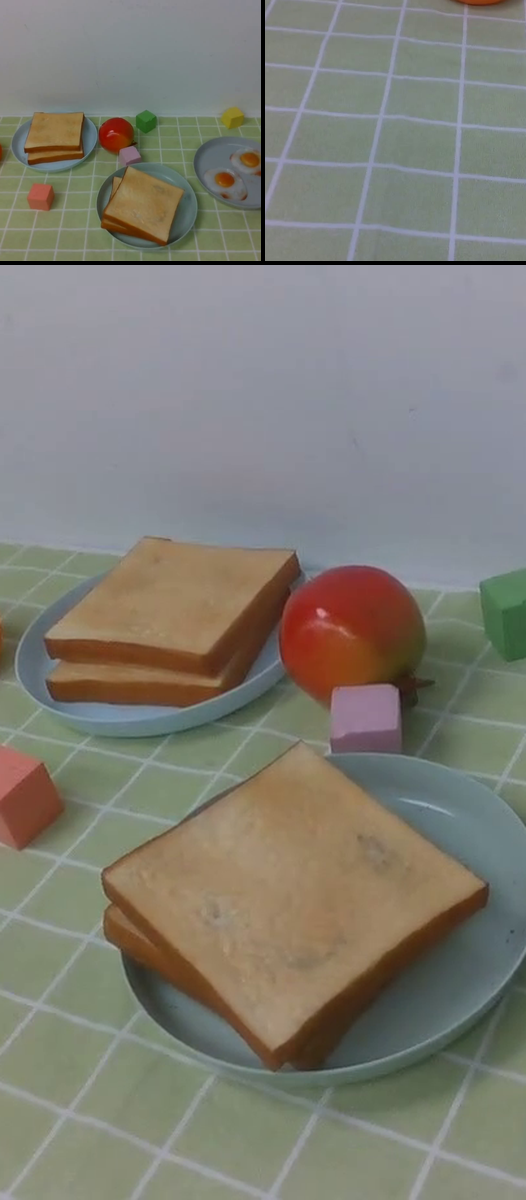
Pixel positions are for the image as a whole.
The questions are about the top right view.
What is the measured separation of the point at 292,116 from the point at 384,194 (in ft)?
0.262

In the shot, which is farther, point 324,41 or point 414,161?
point 324,41

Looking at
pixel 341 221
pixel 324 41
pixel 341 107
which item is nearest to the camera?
pixel 341 221

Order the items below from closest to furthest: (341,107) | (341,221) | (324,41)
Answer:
1. (341,221)
2. (341,107)
3. (324,41)

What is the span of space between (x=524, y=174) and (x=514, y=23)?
14.7 cm

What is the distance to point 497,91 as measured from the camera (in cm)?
32.6

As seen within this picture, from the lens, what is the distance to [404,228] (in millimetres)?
255

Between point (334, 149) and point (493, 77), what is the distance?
0.118 meters

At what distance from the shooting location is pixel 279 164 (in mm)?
284

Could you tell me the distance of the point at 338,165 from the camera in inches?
11.17

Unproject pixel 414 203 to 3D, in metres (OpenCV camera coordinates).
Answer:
(0.010, 0.039, 0.266)

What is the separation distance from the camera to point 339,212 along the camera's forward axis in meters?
0.263

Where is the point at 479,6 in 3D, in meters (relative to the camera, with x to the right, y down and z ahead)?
(0.066, -0.098, 0.393)

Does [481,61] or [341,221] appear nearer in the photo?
[341,221]

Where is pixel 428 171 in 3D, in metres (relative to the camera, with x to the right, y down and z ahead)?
(0.018, 0.023, 0.281)

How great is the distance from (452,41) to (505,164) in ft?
0.384

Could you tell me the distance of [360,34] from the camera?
1.200ft

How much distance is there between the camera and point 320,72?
13.27 inches

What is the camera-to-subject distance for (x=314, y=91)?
0.325 meters

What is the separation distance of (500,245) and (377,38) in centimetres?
18.1

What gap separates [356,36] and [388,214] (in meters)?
0.153

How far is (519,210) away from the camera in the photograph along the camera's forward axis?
26.2 centimetres

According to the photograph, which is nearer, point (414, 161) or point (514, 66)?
point (414, 161)
